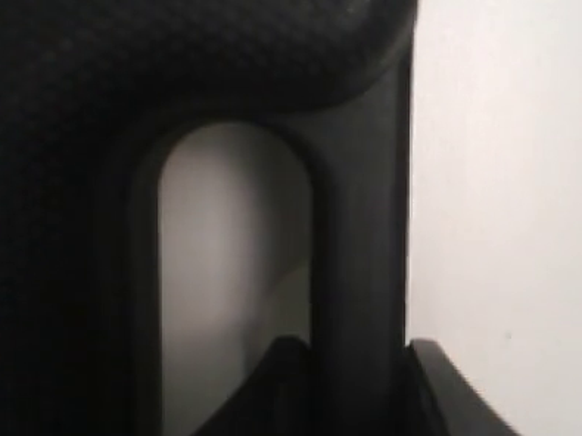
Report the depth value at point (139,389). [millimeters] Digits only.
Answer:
117
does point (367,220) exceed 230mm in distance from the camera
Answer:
No
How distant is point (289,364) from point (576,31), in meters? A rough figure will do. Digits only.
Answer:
0.09
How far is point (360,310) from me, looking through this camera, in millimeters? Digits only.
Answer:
103
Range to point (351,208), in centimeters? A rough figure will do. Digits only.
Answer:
10
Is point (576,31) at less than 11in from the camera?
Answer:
Yes
